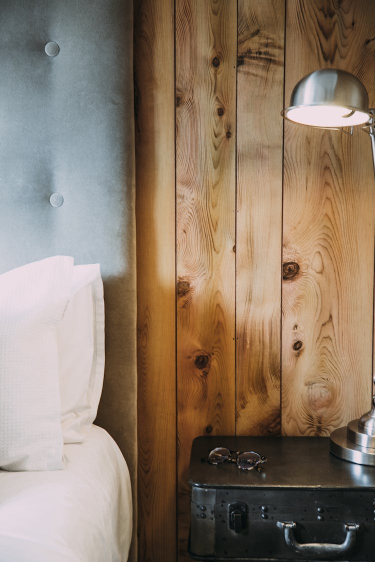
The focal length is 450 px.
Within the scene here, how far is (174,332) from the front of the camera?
55.2 inches

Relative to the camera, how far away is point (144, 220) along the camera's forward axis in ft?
4.58

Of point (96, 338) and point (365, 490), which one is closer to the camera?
point (365, 490)

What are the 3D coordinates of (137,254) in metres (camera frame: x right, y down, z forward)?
(-0.16, -0.08, 1.40)

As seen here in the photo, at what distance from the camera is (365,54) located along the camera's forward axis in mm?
1331

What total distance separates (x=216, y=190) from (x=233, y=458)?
774 mm

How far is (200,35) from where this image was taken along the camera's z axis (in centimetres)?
135

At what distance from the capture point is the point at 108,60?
4.15 feet

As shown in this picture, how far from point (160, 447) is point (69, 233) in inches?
28.3

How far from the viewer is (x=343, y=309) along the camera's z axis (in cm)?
138

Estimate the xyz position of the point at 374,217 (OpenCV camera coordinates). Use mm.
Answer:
(566, -192, 1358)

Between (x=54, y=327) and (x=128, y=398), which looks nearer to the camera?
(x=54, y=327)

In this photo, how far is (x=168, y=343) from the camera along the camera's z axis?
4.61 ft

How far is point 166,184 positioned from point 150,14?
0.51 metres

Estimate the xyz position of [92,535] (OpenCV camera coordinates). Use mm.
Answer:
(-184, 491, 867)

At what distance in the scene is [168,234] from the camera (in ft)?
4.57

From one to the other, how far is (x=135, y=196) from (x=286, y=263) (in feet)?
1.65

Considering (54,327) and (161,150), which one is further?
(161,150)

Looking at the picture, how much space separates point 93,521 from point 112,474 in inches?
8.8

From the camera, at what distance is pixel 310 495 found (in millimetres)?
1059

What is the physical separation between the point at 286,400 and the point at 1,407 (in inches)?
33.2
